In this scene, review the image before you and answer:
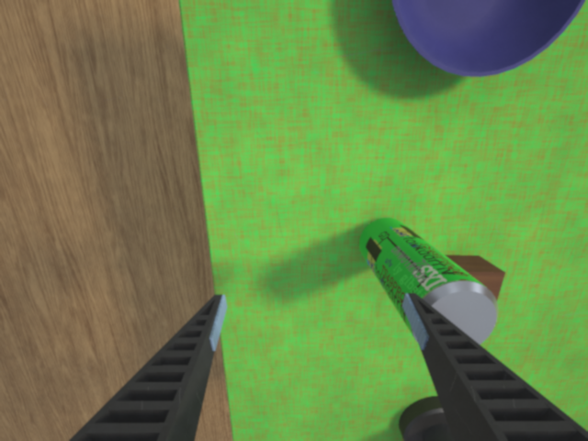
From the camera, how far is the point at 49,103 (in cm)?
87.1

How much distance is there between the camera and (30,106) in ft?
2.860

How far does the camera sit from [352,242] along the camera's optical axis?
28.9cm

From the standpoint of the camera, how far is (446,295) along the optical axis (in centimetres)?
15.5

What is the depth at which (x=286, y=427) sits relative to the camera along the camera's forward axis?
0.370 m

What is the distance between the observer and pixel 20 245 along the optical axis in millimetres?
1014

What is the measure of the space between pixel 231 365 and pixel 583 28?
485 millimetres

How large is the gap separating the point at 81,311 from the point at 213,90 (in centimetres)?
127.3

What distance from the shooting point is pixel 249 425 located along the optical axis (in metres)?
0.367

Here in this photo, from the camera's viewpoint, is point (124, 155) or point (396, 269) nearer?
point (396, 269)

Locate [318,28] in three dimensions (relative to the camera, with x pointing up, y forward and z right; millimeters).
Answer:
(162, 229, 21)

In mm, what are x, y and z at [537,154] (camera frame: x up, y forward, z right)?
(64, 266, 239)

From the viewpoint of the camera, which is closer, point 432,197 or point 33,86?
point 432,197

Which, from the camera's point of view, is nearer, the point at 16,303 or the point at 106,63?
the point at 106,63

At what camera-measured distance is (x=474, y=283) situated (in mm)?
158

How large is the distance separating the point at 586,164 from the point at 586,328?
0.683 feet

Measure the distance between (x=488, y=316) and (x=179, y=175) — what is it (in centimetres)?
96.8
